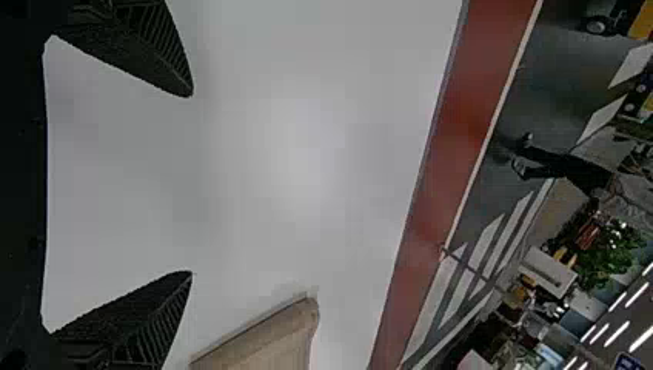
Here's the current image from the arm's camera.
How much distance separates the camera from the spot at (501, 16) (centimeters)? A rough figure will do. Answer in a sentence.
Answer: Looking through the camera, the spot at (501, 16) is about 209cm away.
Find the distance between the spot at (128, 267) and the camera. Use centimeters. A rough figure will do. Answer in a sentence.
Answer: The spot at (128, 267) appears at a camera distance of 28cm.
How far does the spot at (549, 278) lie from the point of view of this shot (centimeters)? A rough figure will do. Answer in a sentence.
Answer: In camera coordinates, the spot at (549, 278) has a depth of 640cm.
